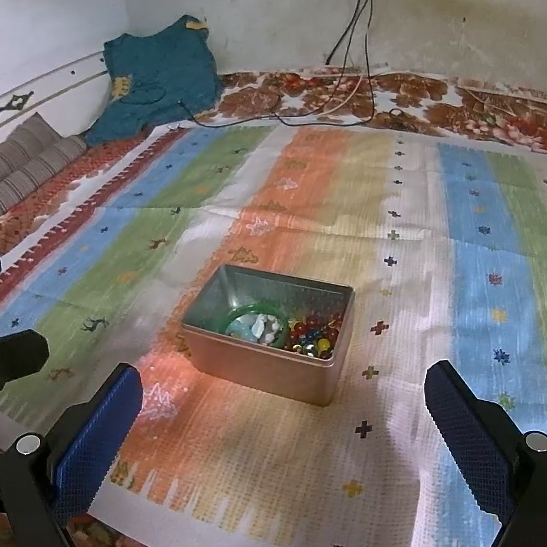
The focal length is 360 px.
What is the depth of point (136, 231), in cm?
54.3
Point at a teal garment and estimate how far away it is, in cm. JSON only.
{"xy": [164, 78], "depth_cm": 99.3}
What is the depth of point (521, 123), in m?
0.776
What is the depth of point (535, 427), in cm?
26.0
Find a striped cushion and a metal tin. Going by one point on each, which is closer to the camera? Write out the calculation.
Striped cushion: at (62, 152), depth ≈ 79.6 cm
Metal tin: at (285, 373), depth ≈ 29.7 cm
Comparison: 29.7 < 79.6
Closer: metal tin
